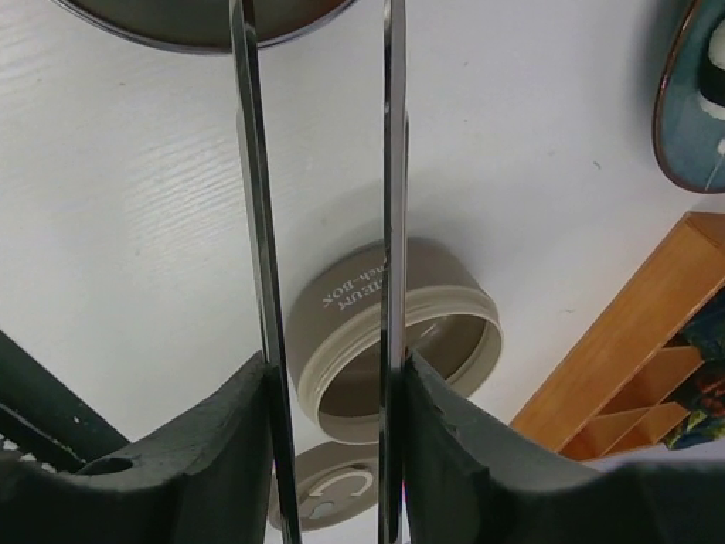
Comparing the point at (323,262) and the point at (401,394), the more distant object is the point at (323,262).
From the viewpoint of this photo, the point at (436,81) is 233 mm away.
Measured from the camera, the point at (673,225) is 386 mm away.
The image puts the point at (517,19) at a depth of 228 mm.
